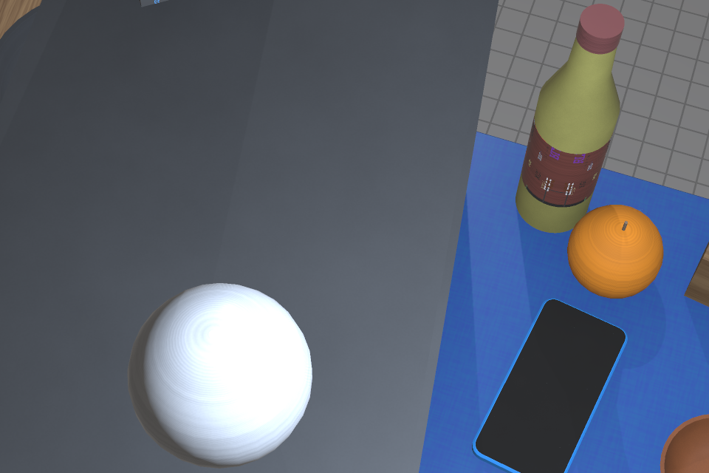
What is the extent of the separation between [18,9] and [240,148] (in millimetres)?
215

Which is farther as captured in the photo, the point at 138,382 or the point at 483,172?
the point at 483,172

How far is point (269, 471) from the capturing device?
52.4 cm

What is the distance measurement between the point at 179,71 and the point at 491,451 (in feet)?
1.47

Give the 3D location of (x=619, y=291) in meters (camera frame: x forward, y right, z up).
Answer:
(0.995, 0.202, -0.042)

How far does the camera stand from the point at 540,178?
1.01m

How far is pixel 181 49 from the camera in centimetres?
63.1

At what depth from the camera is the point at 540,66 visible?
227.2cm

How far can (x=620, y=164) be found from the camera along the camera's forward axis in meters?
2.17

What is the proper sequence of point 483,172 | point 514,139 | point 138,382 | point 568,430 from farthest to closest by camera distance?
point 514,139 → point 483,172 → point 568,430 → point 138,382

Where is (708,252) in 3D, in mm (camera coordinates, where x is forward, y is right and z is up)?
(985, 268, -12)

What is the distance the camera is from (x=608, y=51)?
0.88m

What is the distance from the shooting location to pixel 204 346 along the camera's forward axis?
0.47 metres

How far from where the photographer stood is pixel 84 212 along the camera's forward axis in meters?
0.58

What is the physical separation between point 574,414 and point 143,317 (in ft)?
1.63

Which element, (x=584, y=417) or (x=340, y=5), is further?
(x=584, y=417)

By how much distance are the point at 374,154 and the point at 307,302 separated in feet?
0.27
